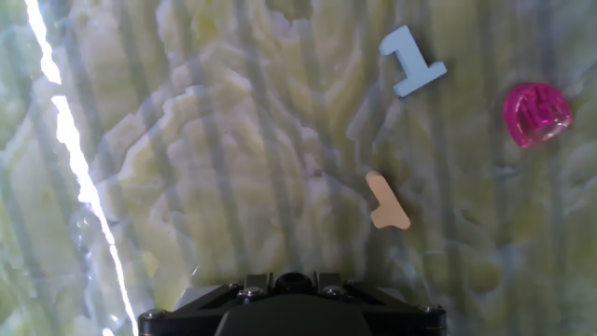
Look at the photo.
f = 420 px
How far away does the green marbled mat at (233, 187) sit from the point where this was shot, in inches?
12.4

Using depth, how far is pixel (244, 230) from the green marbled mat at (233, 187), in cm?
3.5

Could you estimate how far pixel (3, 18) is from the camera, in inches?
11.3

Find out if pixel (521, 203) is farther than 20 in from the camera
no

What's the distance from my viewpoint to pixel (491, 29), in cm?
28.8

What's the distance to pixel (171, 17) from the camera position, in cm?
28.6

